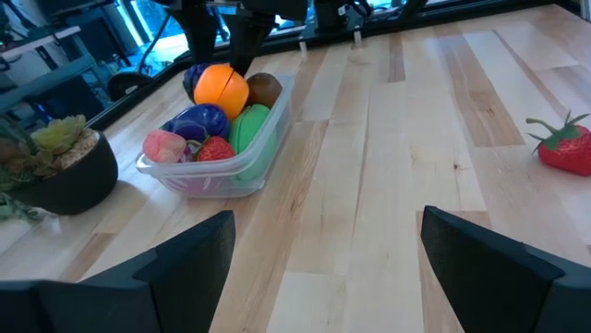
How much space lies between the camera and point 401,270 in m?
0.187

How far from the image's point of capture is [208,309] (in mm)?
84

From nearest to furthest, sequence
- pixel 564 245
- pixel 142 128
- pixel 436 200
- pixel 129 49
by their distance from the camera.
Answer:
pixel 564 245, pixel 436 200, pixel 142 128, pixel 129 49

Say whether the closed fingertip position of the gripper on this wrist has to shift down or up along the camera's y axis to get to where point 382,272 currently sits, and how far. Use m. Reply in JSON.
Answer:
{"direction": "down", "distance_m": 0.046}

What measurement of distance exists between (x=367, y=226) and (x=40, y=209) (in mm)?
369

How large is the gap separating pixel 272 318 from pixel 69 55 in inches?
160.29

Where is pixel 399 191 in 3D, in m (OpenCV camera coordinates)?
(0.081, 0.018, 0.239)

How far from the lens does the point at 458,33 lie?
0.472 metres

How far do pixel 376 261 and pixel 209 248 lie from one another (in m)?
0.141

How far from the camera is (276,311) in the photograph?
0.610 ft

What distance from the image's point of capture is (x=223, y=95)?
284 millimetres

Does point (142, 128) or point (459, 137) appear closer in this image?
point (459, 137)

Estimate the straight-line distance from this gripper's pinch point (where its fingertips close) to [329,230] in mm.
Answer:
120

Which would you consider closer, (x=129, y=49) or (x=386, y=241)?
(x=386, y=241)

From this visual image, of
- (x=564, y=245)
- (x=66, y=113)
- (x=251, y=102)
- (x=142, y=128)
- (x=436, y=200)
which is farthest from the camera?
(x=66, y=113)

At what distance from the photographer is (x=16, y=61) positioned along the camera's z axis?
2.838 meters

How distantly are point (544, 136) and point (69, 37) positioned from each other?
13.656 feet

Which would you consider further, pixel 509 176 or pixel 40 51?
pixel 40 51

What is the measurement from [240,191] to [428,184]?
160mm

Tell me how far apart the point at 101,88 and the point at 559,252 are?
4192 millimetres

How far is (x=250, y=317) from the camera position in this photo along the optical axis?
0.187m

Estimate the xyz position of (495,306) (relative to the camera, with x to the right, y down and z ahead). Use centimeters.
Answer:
(4.7, 3.3, 7.1)

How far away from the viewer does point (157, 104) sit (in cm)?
55.1

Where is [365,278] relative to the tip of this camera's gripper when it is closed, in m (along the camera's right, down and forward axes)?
(0.032, 0.050, 0.079)

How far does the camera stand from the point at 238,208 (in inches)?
10.66

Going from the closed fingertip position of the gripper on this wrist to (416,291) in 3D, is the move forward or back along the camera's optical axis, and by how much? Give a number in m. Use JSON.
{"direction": "forward", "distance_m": 0.065}

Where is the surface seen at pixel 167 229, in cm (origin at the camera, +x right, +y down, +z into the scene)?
(-11.9, 5.4, 27.1)
